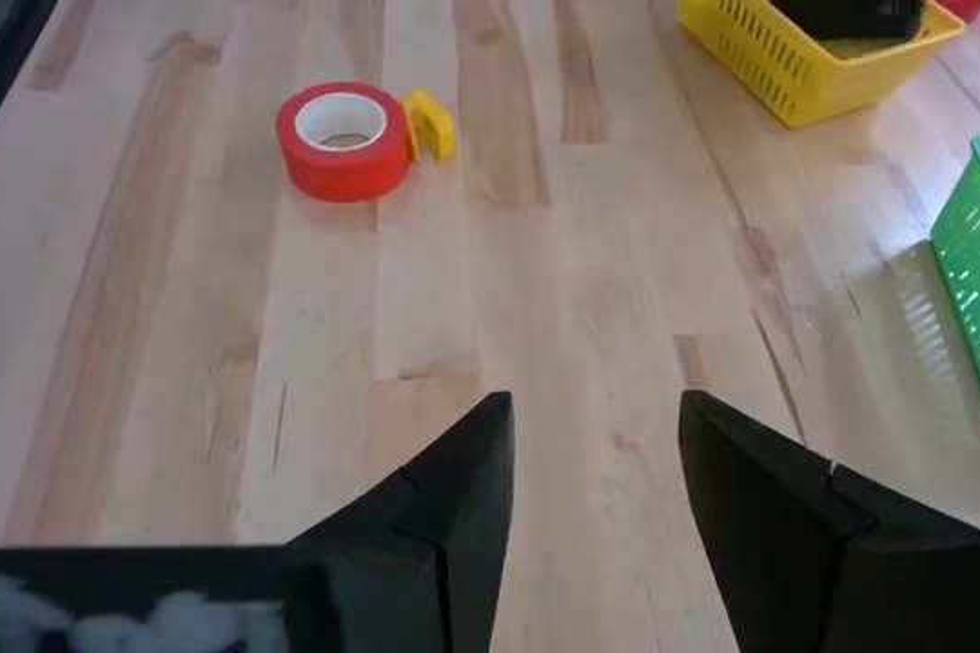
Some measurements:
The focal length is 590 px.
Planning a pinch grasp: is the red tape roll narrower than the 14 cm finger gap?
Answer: yes
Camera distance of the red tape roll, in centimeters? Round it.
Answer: 28 cm
